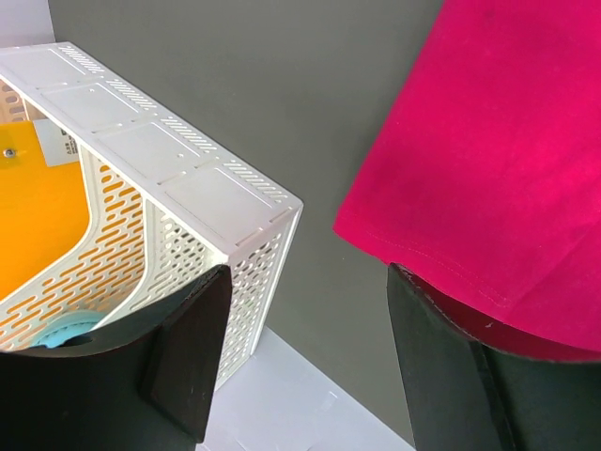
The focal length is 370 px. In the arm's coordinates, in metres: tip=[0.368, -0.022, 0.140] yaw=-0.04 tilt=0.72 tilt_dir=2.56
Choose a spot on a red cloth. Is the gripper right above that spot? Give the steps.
Red cloth: pixel (474, 193)
Going straight down, the gripper lands at: (417, 185)
Error right in the image: about 0.033 m
Error up in the image: about 0.003 m
Image right, in the arm's axes = (cos(yaw), sin(yaw)) = (cos(-0.04), sin(-0.04)) = (0.999, -0.040)
Image up, in the arm's axes = (-sin(yaw), cos(yaw)) = (0.040, 0.999)
Move = error right * image right + error up * image up = 0.033 * (0.999, -0.040) + 0.003 * (0.040, 0.999) = (0.033, 0.002) m
New position = tip + move = (0.368, -0.022) + (0.033, 0.002) = (0.401, -0.020) m
Length of the move = sqrt(0.033^2 + 0.002^2) = 0.033 m
Lined up (within 0.02 m)? 0.033 >= 0.02, so no
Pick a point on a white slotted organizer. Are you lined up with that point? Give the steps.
White slotted organizer: pixel (180, 207)
Going straight down, the gripper lands at: (417, 185)
Error right in the image: about -0.139 m
Error up in the image: about -0.025 m
Image right, in the arm's axes = (cos(yaw), sin(yaw)) = (cos(-0.04), sin(-0.04)) = (0.999, -0.040)
Image up, in the arm's axes = (-sin(yaw), cos(yaw)) = (0.040, 0.999)
Move = error right * image right + error up * image up = -0.139 * (0.999, -0.040) + (-0.025) * (0.040, 0.999) = (-0.140, -0.019) m
New position = tip + move = (0.368, -0.022) + (-0.140, -0.019) = (0.228, -0.041) m
Length of the move = sqrt((-0.140)^2 + (-0.019)^2) = 0.141 m
Lined up (within 0.02 m)? 0.141 >= 0.02, so no
